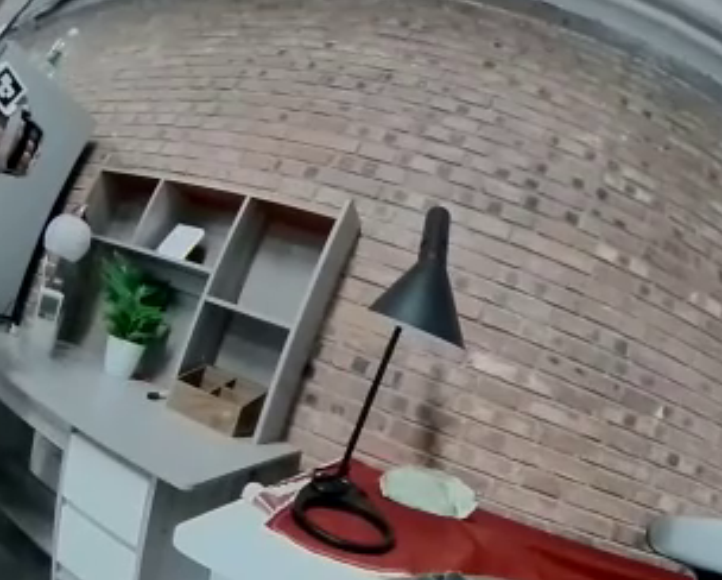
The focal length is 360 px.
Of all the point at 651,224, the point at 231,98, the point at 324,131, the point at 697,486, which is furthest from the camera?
the point at 231,98

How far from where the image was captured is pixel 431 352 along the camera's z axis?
86.8 centimetres

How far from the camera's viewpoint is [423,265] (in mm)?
510

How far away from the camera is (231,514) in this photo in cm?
34.5

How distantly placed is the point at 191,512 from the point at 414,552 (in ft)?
1.50

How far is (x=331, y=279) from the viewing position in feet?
3.04

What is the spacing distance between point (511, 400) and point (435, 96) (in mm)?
948

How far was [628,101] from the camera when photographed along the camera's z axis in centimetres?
101.7

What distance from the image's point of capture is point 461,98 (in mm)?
1101

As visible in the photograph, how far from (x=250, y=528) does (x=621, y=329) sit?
94.2 cm

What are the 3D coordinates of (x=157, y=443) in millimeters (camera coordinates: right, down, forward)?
(-355, 236, 552)

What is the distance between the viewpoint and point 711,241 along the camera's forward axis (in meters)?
0.81

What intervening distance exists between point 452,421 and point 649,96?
130.7cm

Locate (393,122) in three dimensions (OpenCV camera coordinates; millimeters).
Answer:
(83, -511, 1110)

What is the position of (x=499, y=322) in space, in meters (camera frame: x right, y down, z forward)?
(0.344, 0.070, 0.859)

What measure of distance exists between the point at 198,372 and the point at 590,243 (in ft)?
3.53

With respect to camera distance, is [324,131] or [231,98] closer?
[324,131]

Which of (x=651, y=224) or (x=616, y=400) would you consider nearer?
(x=616, y=400)

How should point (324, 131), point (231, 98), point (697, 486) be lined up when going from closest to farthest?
point (697, 486)
point (324, 131)
point (231, 98)

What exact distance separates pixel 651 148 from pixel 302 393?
1.29m

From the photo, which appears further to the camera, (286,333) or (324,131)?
(324,131)

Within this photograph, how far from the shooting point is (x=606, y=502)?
2.149 feet

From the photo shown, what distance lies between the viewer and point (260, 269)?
3.336ft
